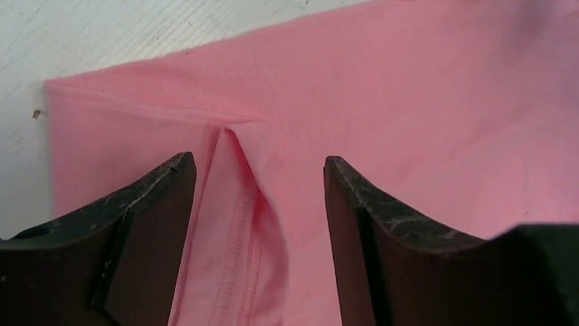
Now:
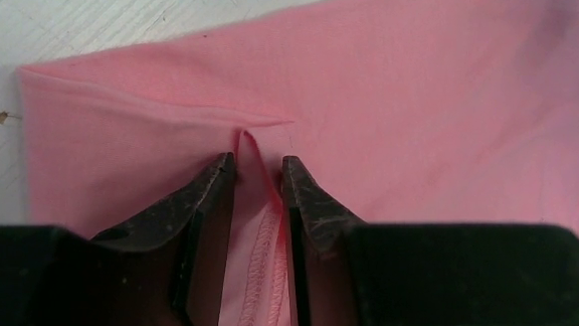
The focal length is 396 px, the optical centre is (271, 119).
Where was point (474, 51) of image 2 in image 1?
[444, 57]
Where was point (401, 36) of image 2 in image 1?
[368, 45]
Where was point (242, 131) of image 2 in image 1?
[222, 128]
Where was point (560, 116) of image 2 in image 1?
[542, 115]
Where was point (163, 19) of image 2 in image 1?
[157, 39]
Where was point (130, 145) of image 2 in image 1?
[131, 136]
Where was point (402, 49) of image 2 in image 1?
[370, 57]
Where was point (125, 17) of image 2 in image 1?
[127, 38]
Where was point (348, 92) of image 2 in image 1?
[318, 94]
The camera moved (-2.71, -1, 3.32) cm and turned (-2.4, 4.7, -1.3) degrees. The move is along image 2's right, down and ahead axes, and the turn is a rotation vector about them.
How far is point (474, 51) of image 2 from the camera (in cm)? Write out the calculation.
In image 1: (444, 57)
Lens distortion: small
With the camera's turn undone = (444, 57) rotated by (2.4, -4.7, 1.3) degrees = (409, 46)
Shift in x = 409 - 474 = -65 px
Pixels from centre = 409 - 271 = 138 px
Depth = (focal length * move right - pixels from centre * move ahead) / shift = (396 * (-2.71) - 138 * 3.32) / (-65) = (-1073.16 - 458.16) / (-65) = -1531.32 / (-65) = 23.6 cm
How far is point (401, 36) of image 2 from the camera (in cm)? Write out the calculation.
In image 1: (368, 45)
Lens distortion: small
With the camera's turn undone = (368, 45) rotated by (2.4, -4.7, 1.3) degrees = (337, 31)
Shift in x = 337 - 401 = -64 px
Pixels from centre = 337 - 271 = 66 px
Depth = (focal length * move right - pixels from centre * move ahead) / shift = (396 * (-2.71) - 66 * 3.32) / (-64) = (-1073.16 - 219.12) / (-64) = -1292.28 / (-64) = 20.2 cm
